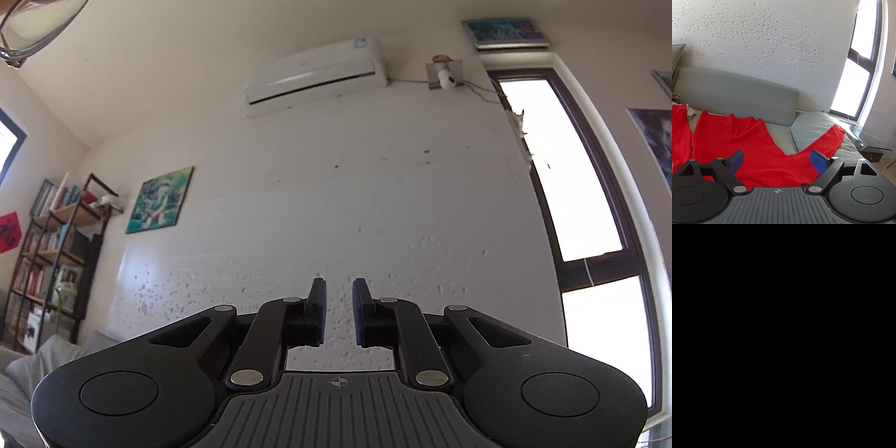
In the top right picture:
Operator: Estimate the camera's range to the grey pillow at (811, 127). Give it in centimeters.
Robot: approx. 70.1 cm
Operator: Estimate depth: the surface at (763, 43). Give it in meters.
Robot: approx. 0.798 m
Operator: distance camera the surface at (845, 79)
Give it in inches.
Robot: approx. 44.6 in
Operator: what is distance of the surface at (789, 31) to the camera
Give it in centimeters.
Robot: approx. 79.4 cm
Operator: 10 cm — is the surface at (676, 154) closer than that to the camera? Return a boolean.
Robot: false
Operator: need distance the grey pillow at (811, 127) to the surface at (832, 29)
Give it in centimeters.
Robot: approx. 80.0 cm
